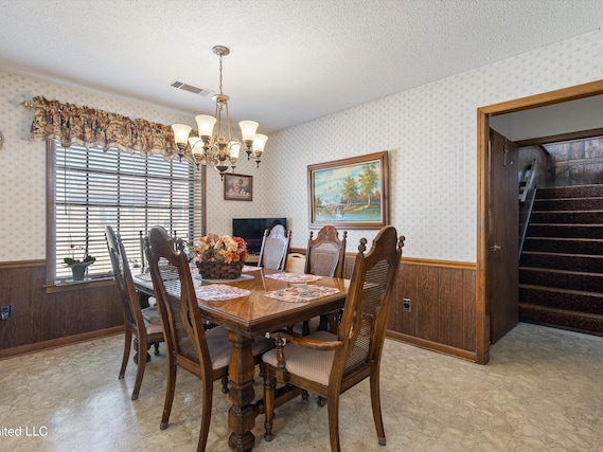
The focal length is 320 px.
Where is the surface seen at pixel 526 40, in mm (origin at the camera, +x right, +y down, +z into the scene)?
(1685, -1392, 2456)

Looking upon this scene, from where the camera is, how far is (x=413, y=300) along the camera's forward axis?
3302 millimetres

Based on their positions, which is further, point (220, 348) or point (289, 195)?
point (289, 195)

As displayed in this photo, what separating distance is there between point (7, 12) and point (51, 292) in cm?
234

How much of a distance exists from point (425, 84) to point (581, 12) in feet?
4.04

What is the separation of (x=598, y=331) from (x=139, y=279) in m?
4.59

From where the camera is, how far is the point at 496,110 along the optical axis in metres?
2.79

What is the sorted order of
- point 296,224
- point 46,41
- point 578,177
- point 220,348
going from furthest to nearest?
point 578,177
point 296,224
point 46,41
point 220,348

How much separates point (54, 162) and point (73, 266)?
104 cm

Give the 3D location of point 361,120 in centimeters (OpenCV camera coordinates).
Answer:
(70, -123, 373)

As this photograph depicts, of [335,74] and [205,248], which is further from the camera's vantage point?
[335,74]

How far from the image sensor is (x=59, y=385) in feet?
7.62

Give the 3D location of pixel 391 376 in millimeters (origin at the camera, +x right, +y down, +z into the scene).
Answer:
(712, 1193, 2566)

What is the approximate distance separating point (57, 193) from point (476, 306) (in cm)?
413

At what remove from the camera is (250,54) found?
257cm

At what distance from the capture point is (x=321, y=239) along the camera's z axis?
292 centimetres

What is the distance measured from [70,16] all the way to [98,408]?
255cm

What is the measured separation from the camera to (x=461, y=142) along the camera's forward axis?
300cm

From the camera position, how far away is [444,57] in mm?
2689

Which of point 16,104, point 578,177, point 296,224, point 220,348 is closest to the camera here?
point 220,348

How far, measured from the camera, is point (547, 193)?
5362 mm

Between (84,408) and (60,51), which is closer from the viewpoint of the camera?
(84,408)

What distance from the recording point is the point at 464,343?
2.94m
